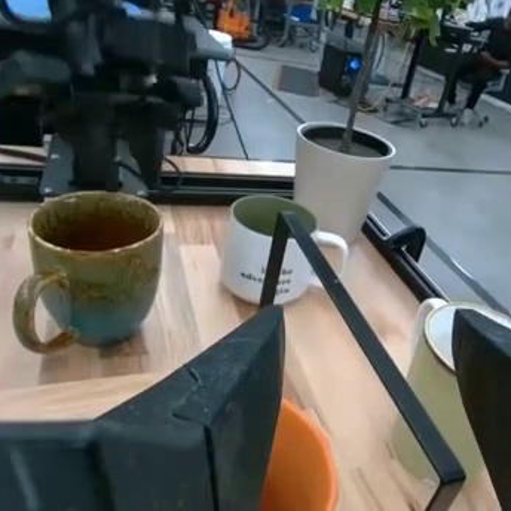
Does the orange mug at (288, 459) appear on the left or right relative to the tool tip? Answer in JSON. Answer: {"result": "left"}
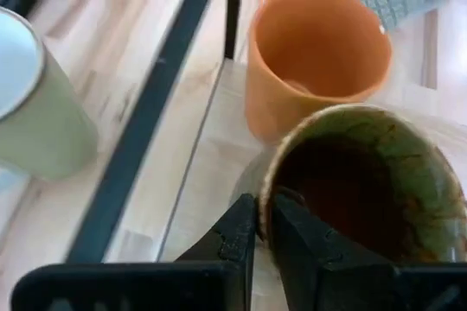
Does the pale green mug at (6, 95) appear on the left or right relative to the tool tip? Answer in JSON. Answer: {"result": "left"}
